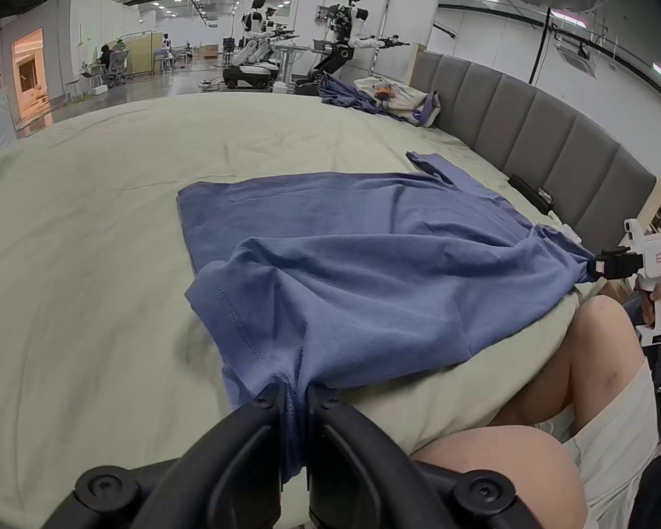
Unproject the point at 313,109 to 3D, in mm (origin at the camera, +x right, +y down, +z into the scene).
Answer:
(-39, -497, 730)

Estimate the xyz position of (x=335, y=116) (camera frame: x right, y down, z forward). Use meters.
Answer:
(0.025, -0.443, 0.696)

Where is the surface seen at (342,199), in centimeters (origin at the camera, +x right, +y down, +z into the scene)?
(1.6, -8.1, 31.8)

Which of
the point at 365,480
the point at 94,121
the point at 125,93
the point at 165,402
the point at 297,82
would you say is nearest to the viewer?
the point at 365,480

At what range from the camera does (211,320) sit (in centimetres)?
13.5

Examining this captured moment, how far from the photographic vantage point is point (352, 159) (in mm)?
448

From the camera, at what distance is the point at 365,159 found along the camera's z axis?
464 millimetres

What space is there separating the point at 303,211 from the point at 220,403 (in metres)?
0.21

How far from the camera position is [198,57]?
4.51 m

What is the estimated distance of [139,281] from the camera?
0.569ft

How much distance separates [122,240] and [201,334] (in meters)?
0.14

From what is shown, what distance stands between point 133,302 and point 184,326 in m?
0.05

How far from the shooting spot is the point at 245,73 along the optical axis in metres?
2.94

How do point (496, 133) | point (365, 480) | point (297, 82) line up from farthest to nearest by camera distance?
point (297, 82)
point (496, 133)
point (365, 480)

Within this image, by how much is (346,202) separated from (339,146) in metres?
0.23

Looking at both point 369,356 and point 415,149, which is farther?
point 415,149

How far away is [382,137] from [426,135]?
0.30 m

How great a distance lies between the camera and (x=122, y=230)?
0.682 feet

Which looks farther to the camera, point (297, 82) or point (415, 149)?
point (297, 82)

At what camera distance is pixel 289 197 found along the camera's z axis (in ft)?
0.98

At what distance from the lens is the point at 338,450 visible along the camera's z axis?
0.06 metres

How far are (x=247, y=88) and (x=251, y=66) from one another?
36.2 centimetres
